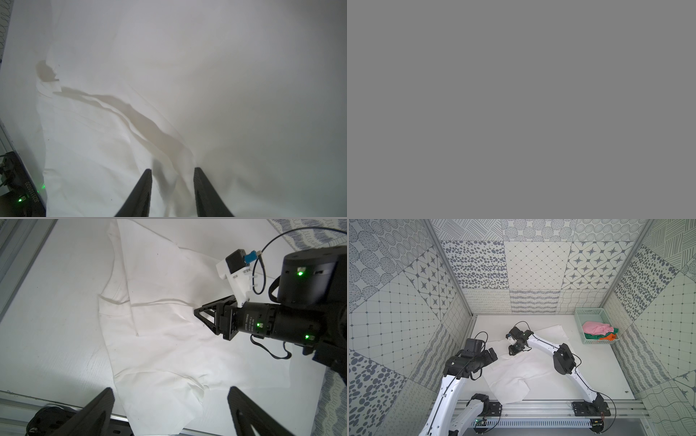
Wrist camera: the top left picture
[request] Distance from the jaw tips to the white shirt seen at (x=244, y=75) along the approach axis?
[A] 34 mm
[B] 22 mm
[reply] A
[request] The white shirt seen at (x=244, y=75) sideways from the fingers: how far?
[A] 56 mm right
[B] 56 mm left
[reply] A
